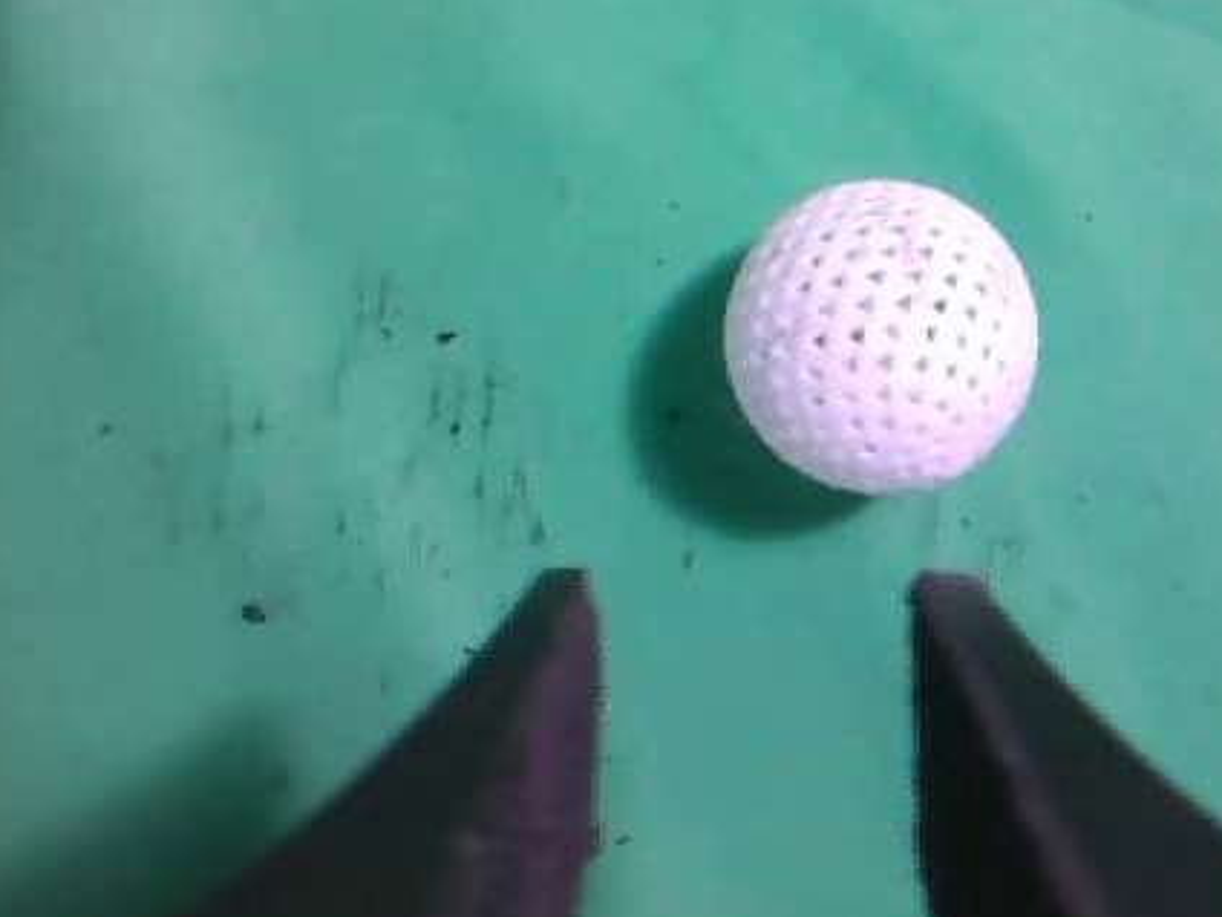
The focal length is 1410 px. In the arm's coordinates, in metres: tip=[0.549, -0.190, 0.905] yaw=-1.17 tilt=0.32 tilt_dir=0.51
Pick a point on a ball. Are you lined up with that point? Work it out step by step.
Ball: at (880, 338)
Where the gripper would land: (750, 414)
Error right in the picture ≈ 0.016 m
Error up in the picture ≈ 0.010 m
Picture right, in the arm's axes = (cos(yaw), sin(yaw)) = (cos(-1.17), sin(-1.17)) = (0.390, -0.921)
Picture up, in the arm's axes = (-sin(yaw), cos(yaw)) = (0.921, 0.390)
Move = error right * picture right + error up * picture up = 0.016 * (0.390, -0.921) + 0.010 * (0.921, 0.390) = (0.015, -0.011) m
New position = tip + move = (0.549, -0.190) + (0.015, -0.011) = (0.564, -0.201) m
Distance to move = sqrt(0.015^2 + (-0.011)^2) = 0.019 m
Lined up (within 0.02 m)? 0.019 < 0.02, so yes
